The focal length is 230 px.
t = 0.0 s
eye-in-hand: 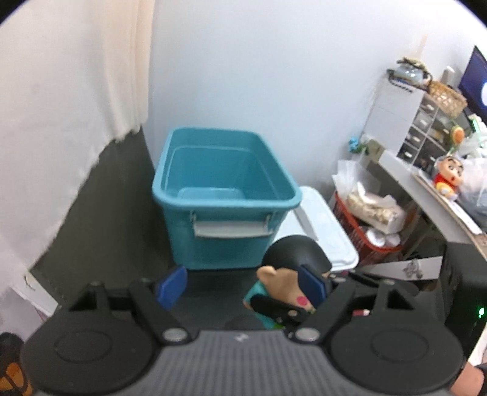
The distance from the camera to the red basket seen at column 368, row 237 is 0.433m.
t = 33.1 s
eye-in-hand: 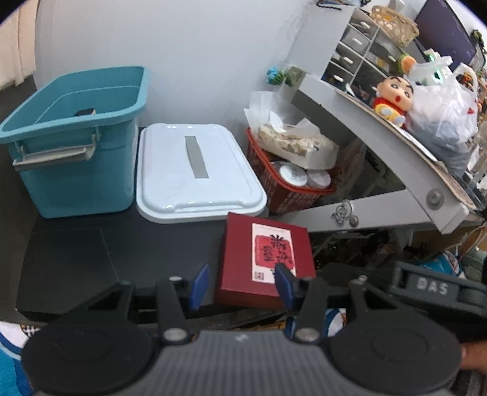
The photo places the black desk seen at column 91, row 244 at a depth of 0.240m.
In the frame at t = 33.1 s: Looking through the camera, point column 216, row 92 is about 0.484m away.
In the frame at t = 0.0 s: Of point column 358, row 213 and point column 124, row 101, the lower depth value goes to point column 124, row 101.
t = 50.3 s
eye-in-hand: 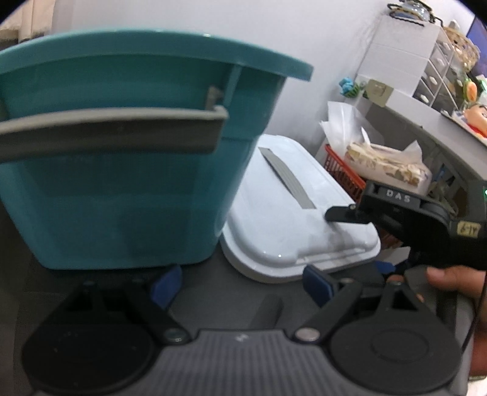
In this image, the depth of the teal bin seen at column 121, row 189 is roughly 0.097m.
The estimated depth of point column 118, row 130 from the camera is 0.044m.
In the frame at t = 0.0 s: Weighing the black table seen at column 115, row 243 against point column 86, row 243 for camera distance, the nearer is point column 86, row 243.
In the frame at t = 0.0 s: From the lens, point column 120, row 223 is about 0.279m away.
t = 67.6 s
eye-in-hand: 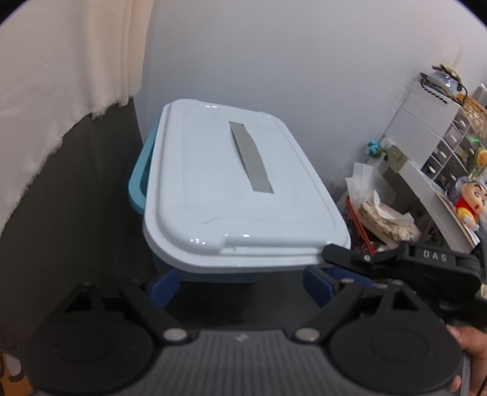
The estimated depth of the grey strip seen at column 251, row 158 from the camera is 0.201m.
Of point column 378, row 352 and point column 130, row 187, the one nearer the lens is point column 378, row 352.
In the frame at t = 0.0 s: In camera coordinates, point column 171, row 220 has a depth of 0.279m.
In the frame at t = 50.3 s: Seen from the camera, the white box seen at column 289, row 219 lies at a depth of 0.215m.
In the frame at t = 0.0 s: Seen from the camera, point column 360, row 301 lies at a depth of 0.082m.
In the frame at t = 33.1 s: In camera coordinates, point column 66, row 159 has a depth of 0.156m.
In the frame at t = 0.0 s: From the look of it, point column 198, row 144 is 0.472m from the camera.
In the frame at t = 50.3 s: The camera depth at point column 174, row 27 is 0.263m.
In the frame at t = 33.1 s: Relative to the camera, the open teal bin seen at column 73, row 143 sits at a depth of 0.176m.
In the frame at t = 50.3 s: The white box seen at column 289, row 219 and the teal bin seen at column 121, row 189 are 0.159m apart.
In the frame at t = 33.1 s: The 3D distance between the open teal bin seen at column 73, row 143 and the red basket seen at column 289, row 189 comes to 0.311m.
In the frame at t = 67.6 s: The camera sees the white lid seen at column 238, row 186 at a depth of 0.176m.
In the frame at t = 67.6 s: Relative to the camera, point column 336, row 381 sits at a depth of 0.038m.
